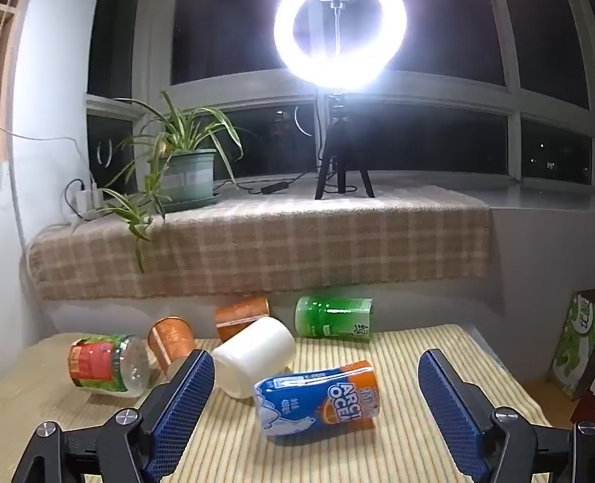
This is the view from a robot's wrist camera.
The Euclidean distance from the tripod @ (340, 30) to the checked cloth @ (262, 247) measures 16.5 in.
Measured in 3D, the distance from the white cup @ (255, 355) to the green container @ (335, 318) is 5.7 in.
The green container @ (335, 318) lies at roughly 17.0 in from the camera.
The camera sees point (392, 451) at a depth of 9.4 in.
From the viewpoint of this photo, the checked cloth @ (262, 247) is 18.5 in away.
